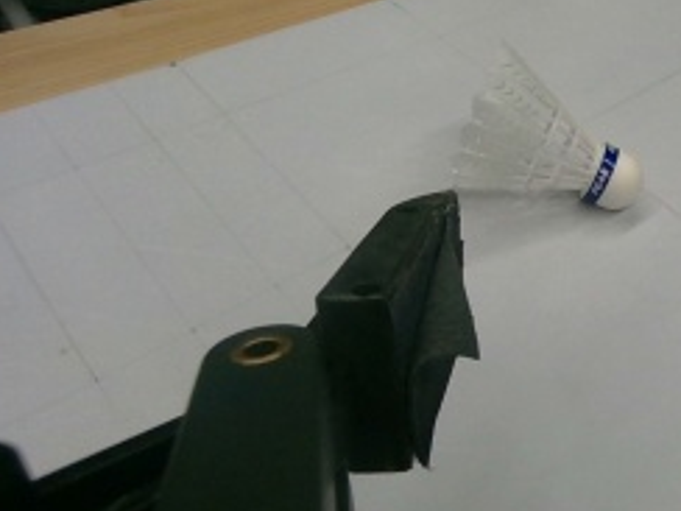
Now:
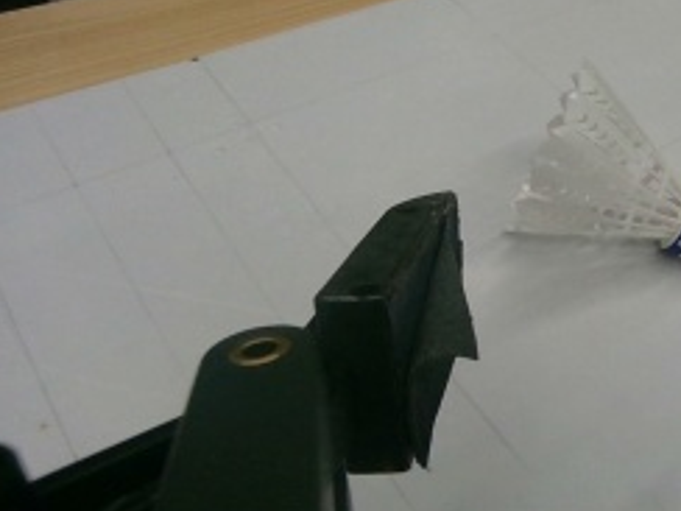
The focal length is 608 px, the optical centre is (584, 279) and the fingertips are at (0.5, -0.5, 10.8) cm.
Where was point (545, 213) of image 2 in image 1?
[479, 172]
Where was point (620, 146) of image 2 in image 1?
[543, 117]
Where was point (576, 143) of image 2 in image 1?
[506, 117]
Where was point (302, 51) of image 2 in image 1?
[268, 54]
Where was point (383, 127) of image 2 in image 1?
[341, 112]
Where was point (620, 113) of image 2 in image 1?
[542, 89]
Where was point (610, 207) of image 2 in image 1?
[534, 165]
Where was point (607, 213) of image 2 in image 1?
[531, 171]
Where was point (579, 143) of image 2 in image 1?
[508, 117]
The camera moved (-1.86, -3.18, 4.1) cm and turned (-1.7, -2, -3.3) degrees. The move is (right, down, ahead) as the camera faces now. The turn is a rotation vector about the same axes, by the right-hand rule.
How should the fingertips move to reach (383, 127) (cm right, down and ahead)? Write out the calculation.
Match in image 1: (341, 112)
Lens distortion: small
With the camera's turn undone = (341, 112) rotated by (1.7, 2, 3.3) degrees = (374, 82)
Parallax in y = 82 - 127 = -45 px
Pixels from centre = 82 - 279 = -197 px
Depth = (focal length × move down - pixels from centre × move ahead) / parallax = (608 × (-3.18) - (-197) × 4.1) / (-45) = (-1933.44 - (-807.7)) / (-45) = -1125.74 / (-45) = 25.0 cm
Right of the camera = (x - centre x) × depth / focal length = (383 - 584) × 25.0 / 608 = -8.3 cm
Down from the camera = (y - centre y) × depth / focal length = (127 - 279) × 25.0 / 608 = -6.2 cm
From the fingertips = (right, down, depth) - fingertips = (-8.3, -6.2, 25.0) - (0.5, -0.5, 10.8) = (-8.8, -5.7, 14.2) cm
Between the fingers? no
